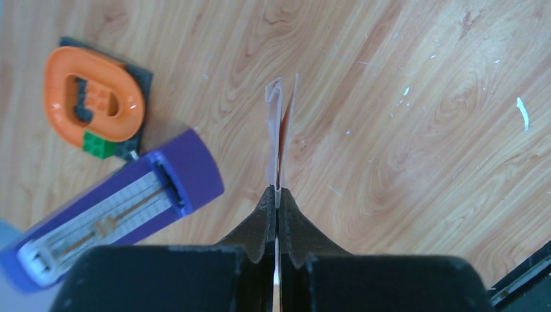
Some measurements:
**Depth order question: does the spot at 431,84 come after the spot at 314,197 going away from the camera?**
Nope.

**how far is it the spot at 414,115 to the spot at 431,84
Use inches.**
That's roughly 1.3 inches.

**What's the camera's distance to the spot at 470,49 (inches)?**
I'd estimate 10.1 inches.

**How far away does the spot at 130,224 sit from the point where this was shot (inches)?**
Roughly 10.2 inches.

